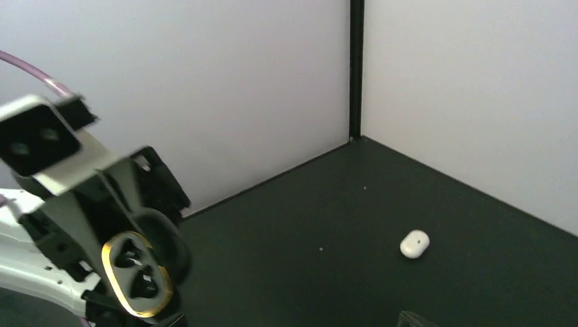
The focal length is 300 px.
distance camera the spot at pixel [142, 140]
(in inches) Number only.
26
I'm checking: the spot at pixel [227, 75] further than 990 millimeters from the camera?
no
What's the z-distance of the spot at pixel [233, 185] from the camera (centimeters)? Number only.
86
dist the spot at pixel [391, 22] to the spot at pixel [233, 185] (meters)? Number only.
0.61
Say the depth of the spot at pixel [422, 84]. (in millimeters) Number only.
742
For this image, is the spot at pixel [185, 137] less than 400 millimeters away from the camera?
no
